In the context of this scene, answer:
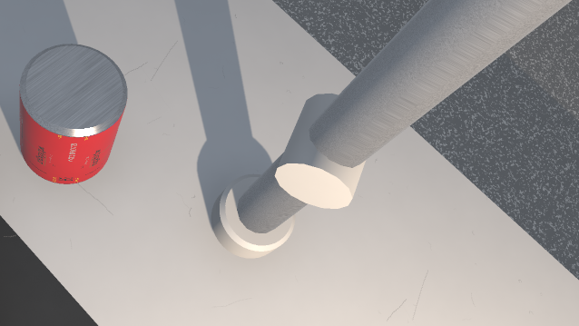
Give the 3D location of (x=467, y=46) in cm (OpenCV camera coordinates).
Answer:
(7.6, -5.0, 27.2)

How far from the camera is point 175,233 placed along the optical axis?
1.781 feet

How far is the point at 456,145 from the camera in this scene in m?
1.522

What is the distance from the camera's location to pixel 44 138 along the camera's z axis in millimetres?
441

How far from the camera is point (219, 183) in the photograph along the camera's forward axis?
1.885ft

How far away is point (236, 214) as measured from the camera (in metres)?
0.532

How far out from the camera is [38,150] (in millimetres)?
465

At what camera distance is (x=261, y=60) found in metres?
0.640

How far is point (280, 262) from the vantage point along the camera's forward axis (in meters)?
0.570

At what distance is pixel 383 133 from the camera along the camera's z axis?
34.8cm

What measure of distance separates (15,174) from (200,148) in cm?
16.0

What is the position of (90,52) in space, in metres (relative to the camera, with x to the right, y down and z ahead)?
(-0.145, -0.081, 0.453)

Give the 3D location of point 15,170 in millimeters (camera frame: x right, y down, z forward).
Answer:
(-225, 6, 511)
